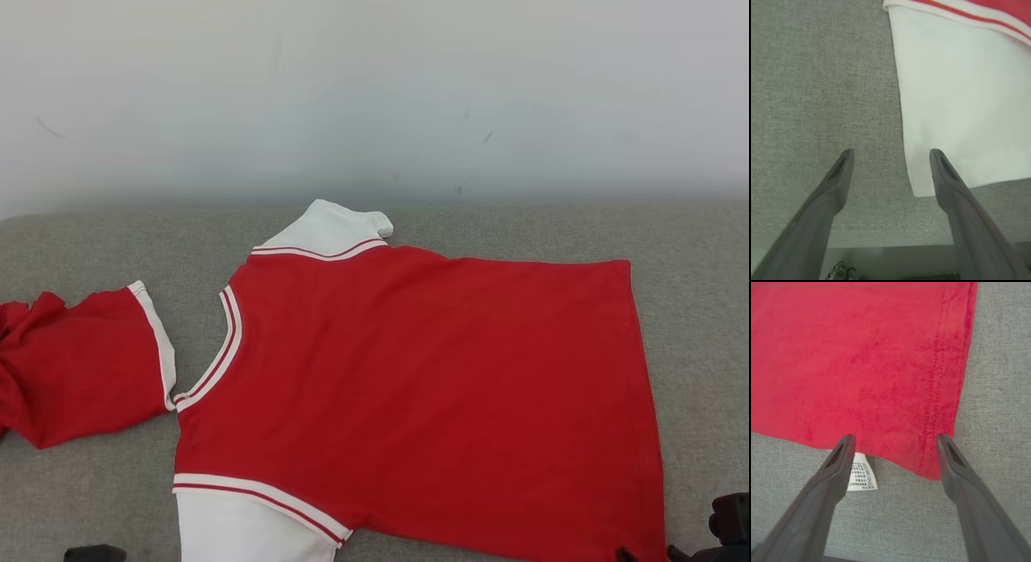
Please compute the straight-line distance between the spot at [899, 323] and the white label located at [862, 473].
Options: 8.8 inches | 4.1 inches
4.1 inches
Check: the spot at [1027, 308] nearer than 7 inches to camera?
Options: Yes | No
Yes
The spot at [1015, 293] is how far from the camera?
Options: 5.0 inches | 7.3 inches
5.0 inches
